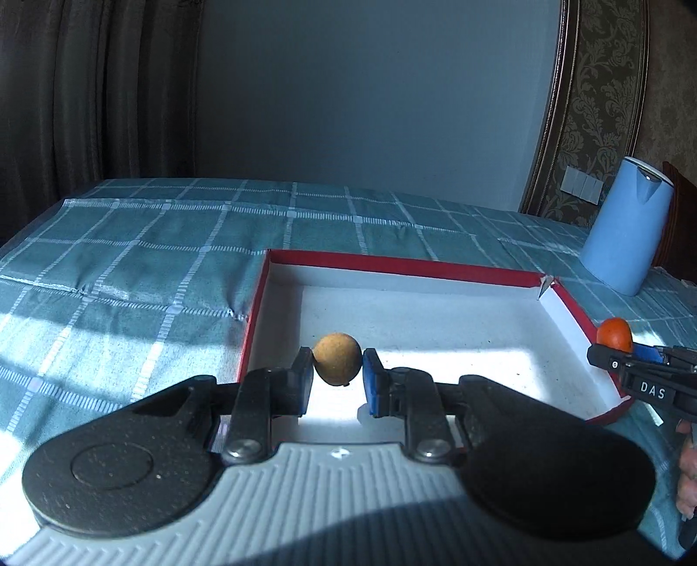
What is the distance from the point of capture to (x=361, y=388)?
0.210m

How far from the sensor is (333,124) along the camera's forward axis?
101.7 cm

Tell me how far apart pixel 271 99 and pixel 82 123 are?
65.1 centimetres

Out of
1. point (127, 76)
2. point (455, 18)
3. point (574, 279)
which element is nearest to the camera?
point (574, 279)

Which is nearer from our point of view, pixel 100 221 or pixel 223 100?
pixel 100 221

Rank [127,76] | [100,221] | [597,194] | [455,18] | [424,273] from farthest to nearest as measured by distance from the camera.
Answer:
[597,194] → [455,18] → [127,76] → [100,221] → [424,273]

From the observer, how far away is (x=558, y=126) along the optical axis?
76.9cm

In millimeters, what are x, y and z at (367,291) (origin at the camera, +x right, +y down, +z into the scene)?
(26, 14, 304)

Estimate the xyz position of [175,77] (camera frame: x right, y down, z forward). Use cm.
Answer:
(-58.7, -70.6, 88.7)

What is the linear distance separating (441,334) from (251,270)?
0.188 metres

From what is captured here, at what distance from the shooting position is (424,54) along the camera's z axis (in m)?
0.842

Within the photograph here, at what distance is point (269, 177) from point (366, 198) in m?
0.720

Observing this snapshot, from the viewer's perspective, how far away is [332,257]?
0.960 ft

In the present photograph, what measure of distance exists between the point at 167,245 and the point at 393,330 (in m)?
0.257

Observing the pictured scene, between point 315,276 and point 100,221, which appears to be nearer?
point 315,276

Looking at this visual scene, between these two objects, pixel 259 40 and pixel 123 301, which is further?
pixel 259 40

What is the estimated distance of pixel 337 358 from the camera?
0.139 metres

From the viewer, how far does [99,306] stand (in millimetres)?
224

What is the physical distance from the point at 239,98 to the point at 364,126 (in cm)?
46.4

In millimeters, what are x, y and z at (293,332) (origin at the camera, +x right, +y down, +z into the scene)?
(-36, 43, 245)

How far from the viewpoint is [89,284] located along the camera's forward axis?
0.244 m

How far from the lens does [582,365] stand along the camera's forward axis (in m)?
0.248

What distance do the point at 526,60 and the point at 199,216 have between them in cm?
108.1
